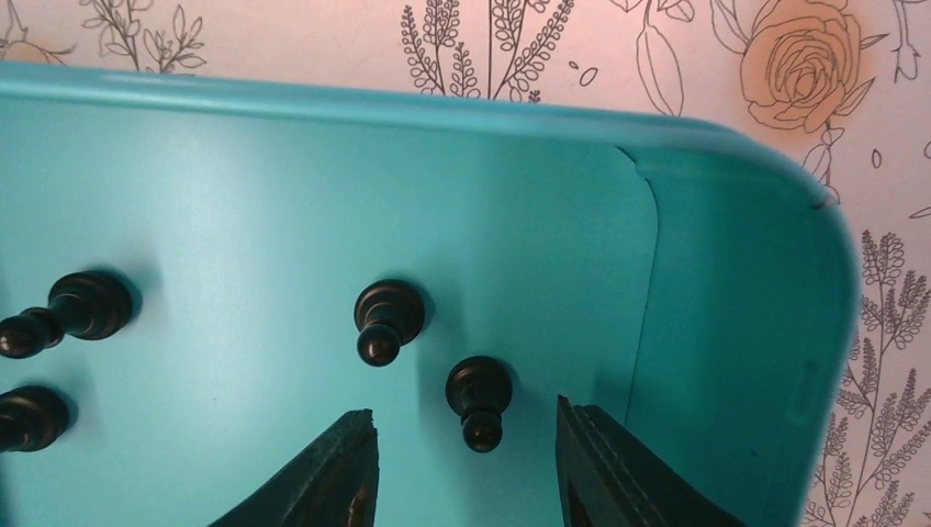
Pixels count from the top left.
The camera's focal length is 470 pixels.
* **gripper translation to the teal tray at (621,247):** Right: 3.2 cm, up: 3.0 cm, forward: 2.8 cm.
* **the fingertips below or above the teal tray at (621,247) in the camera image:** Below.
